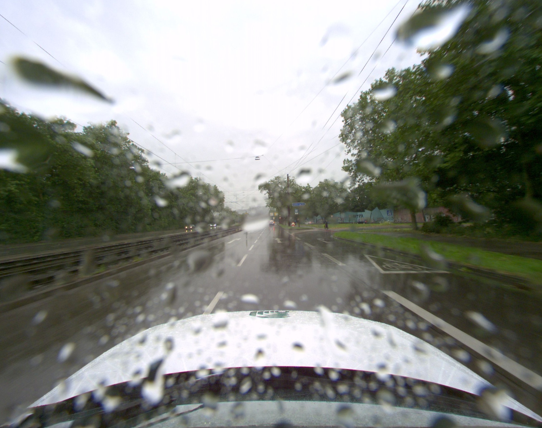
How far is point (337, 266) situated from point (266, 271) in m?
2.43

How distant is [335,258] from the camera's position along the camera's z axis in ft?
31.9

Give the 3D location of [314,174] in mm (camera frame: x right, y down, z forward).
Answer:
(7746, -6977, 44051)

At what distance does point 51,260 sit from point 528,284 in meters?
15.4

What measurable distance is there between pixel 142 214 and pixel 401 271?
50975 mm

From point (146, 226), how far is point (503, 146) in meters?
54.6

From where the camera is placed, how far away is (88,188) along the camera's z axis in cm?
3316

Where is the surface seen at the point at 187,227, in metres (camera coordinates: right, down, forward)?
(-27.51, 4.28, 79.08)

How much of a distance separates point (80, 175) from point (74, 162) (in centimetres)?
273

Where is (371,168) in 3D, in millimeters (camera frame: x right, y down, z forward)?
(9443, -4270, 23446)

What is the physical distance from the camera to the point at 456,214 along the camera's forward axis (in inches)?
911

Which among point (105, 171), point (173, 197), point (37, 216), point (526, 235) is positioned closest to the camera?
point (526, 235)

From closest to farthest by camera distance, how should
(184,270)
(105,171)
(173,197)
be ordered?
(184,270), (105,171), (173,197)

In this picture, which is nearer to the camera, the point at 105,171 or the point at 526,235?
the point at 526,235

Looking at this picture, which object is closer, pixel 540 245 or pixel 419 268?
pixel 419 268

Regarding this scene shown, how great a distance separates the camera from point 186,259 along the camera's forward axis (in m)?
9.49

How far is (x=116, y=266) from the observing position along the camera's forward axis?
7.53 meters

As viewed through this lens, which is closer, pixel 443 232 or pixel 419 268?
pixel 419 268

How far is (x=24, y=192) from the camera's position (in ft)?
80.7

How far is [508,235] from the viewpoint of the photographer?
14.4 m

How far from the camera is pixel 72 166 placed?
3252cm

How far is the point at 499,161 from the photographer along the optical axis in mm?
15399

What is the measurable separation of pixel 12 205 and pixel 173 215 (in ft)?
140
